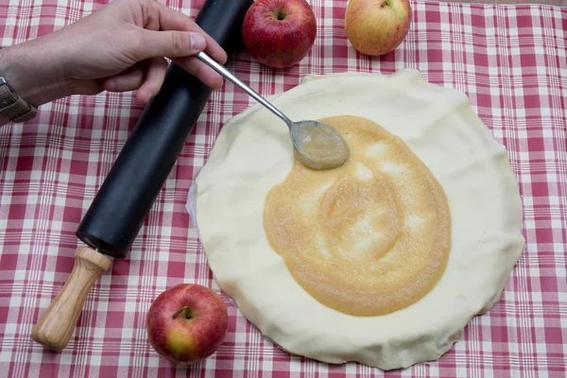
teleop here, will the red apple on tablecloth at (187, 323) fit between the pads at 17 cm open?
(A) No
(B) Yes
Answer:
(B)
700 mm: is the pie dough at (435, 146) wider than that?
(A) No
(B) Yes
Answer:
(A)
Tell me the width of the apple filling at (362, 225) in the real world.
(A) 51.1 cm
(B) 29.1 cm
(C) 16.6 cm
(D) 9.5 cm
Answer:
(C)
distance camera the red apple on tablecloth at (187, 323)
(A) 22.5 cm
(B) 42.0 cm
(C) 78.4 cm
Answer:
(C)
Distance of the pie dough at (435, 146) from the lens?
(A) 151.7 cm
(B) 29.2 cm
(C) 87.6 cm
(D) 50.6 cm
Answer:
(C)
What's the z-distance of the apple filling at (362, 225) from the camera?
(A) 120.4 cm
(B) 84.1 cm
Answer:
(B)
